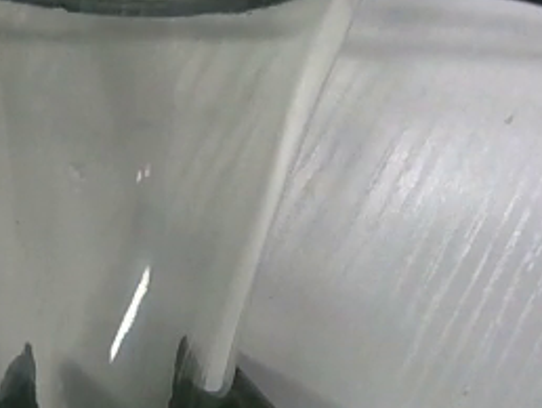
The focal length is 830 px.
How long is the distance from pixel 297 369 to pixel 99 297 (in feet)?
0.138

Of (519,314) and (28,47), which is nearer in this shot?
(519,314)

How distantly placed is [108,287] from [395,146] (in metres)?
0.061

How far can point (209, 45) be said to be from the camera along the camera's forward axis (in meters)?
0.163

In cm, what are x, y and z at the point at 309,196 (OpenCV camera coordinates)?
(0.7, -0.1, 15.2)

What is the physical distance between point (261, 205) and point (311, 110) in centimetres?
1.9

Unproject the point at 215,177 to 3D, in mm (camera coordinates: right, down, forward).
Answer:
(-11, -5, 160)

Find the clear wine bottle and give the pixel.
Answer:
[93,74]

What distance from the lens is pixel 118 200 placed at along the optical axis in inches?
6.43

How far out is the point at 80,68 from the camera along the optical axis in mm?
166

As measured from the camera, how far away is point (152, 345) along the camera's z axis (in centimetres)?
16.0

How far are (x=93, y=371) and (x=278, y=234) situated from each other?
4.6 cm

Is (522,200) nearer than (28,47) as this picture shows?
Yes

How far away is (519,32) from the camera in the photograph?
14.8cm

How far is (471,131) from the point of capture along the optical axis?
0.148m

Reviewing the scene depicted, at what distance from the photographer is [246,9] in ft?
0.533

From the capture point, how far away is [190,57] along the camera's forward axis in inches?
6.44
